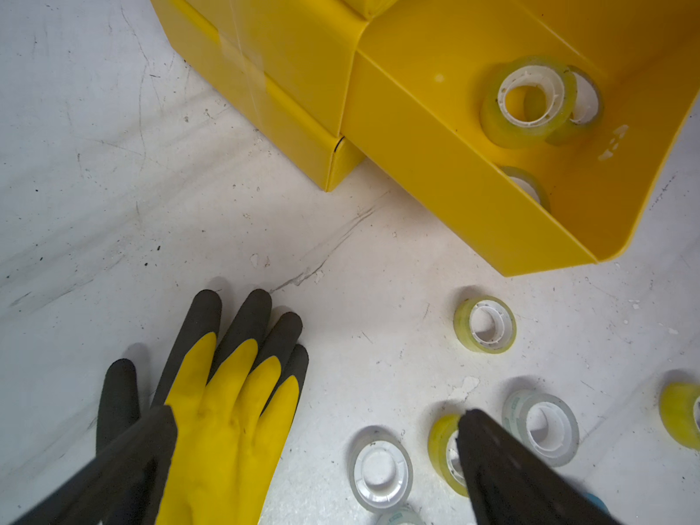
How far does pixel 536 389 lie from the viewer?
26.0cm

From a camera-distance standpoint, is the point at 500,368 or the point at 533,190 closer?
the point at 533,190

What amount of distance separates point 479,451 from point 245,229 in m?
0.22

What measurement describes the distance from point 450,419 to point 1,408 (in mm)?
328

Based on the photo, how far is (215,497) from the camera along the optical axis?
18.7 cm

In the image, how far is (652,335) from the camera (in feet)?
0.95

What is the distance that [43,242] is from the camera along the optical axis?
0.21 metres

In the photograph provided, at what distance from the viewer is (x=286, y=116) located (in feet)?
0.67

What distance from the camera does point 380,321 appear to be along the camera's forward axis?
24.9 centimetres

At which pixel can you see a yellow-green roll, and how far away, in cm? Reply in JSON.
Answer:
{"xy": [441, 448], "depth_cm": 22.1}

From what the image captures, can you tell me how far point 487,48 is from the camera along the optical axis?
0.22 meters

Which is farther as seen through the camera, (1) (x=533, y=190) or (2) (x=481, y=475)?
(1) (x=533, y=190)

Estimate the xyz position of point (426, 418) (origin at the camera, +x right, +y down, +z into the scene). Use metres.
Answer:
(0.058, 0.114, 0.238)

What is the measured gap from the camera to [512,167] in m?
0.20

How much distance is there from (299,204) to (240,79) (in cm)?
10.0

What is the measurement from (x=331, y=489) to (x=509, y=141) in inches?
10.02

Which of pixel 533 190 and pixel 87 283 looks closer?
pixel 533 190

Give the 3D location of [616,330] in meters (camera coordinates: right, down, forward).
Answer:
(0.230, 0.055, 0.284)
